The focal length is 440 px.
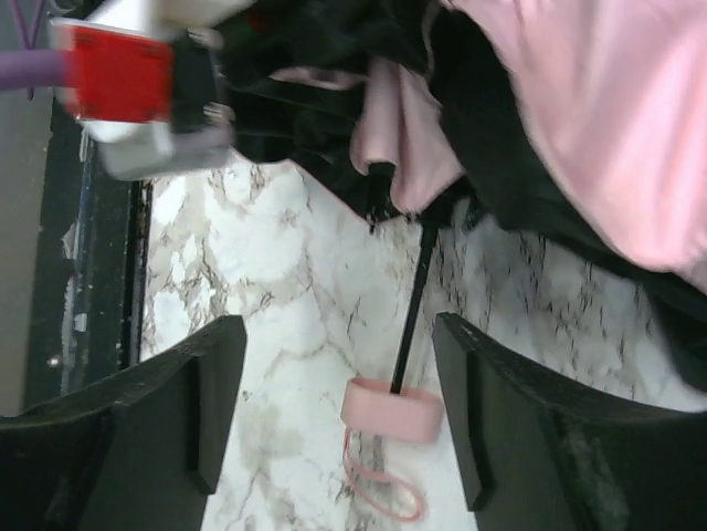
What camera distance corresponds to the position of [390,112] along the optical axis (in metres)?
0.191

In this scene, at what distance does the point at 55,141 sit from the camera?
0.444m

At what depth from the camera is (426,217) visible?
0.255m

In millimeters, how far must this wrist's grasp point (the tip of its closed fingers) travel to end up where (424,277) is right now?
112

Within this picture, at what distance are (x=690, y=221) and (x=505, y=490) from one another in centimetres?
8.4

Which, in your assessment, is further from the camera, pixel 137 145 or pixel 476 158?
pixel 476 158

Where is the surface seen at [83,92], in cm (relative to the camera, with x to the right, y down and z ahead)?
(-5.9, -3.8, 9.3)

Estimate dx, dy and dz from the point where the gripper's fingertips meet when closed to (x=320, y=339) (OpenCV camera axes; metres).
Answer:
(-0.018, 0.028, 0.144)

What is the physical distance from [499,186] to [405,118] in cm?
7.2

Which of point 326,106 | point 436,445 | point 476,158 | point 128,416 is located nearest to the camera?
point 128,416

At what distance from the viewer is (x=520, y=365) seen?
0.095 metres

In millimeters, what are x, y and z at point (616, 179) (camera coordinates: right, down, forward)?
(70, -23, 115)

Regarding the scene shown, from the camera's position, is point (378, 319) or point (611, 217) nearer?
point (611, 217)

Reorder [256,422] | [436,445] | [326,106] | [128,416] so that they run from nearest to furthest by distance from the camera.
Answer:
1. [128,416]
2. [326,106]
3. [436,445]
4. [256,422]

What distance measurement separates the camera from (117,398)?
0.078 m

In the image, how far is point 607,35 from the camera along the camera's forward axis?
121 millimetres

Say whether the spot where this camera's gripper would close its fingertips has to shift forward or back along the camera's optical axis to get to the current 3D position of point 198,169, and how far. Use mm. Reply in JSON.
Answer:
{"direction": "back", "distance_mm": 21}

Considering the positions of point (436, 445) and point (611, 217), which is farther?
point (436, 445)

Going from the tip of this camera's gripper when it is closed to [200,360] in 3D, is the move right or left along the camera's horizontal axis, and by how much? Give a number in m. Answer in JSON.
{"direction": "left", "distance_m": 0.033}

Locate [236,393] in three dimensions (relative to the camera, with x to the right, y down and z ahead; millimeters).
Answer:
(-39, 40, 140)

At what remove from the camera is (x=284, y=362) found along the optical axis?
0.302 meters

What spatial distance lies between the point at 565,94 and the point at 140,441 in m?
0.138

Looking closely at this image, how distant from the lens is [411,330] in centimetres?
24.8

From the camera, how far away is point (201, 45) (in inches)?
4.38

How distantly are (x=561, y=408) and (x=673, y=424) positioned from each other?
0.028m

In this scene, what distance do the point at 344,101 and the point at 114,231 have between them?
28.8 cm

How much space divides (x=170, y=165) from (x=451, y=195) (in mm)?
176
